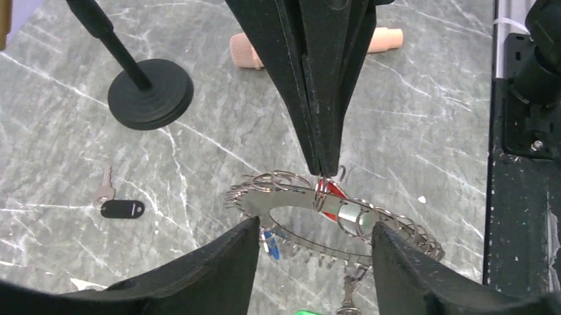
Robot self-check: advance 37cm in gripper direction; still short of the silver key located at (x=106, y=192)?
No

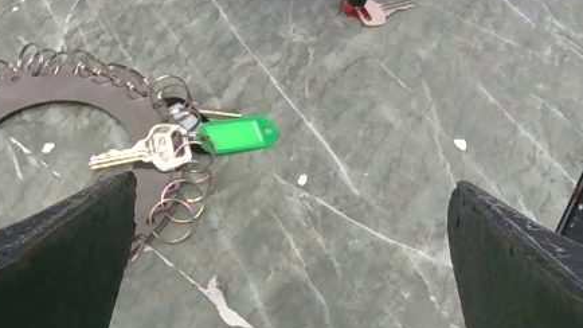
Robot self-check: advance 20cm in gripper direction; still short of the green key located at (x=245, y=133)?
No

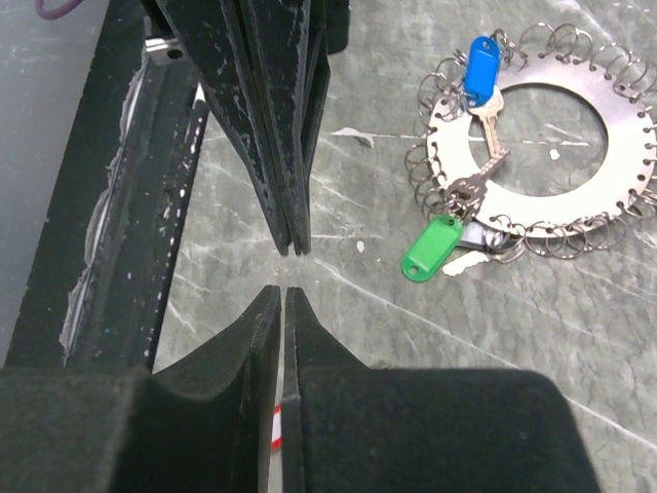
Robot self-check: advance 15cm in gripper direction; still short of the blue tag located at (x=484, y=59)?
Yes

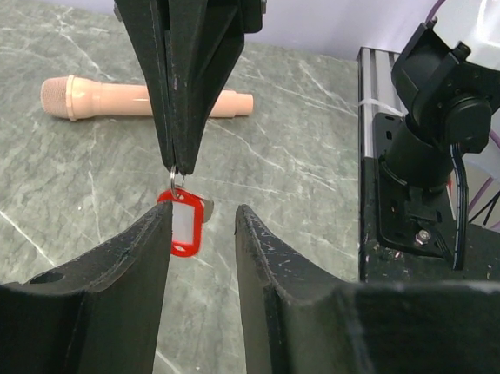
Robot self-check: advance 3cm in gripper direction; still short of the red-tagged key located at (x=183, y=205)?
No

